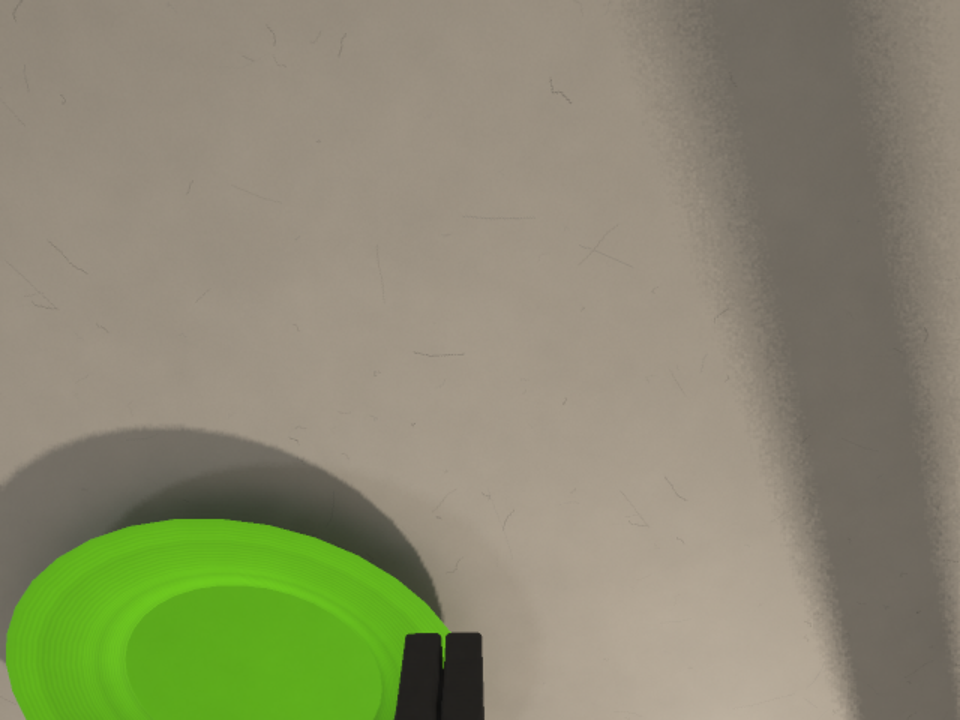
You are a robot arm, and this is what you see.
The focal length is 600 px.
how far do the fingers have to go forward to get to the plate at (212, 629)
(Unit: inches) 3.9 inches
Distance, please: fingertips to the point at (527, 260). (Unit: inches) 4.9 inches
Up-down offset from the TCP line to the point at (380, 302), per the wrist camera, in inches? Up by 2.1 inches
What is the remaining forward travel for the fingers to reach the point at (579, 315), in inches? 4.0 inches
Which way is the plate from the gripper, left or right? Left
Where's the point at (380, 302) relative to the claw, left or right? Left
